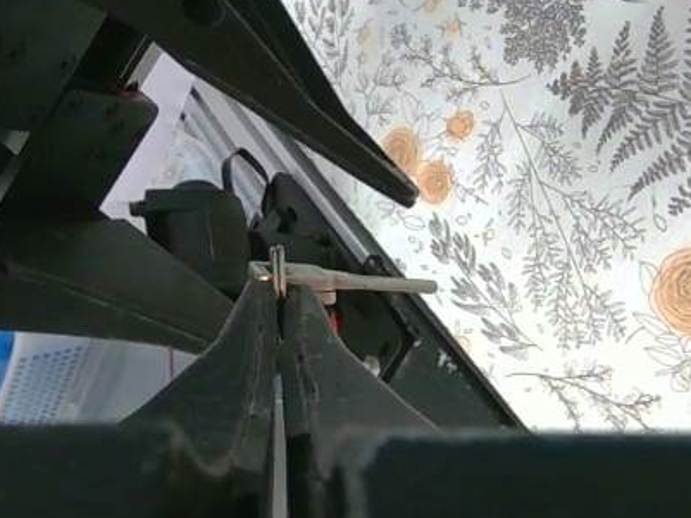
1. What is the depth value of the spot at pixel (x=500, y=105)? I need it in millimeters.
about 441 millimeters
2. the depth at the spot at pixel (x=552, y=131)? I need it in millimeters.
about 414 millimeters
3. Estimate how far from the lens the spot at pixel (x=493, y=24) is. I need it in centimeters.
about 45.1 centimeters
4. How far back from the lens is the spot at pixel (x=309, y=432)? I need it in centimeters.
about 7.8 centimeters
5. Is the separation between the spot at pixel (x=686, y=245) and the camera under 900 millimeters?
yes
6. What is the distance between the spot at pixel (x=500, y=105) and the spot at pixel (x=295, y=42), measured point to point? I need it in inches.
about 10.0 inches
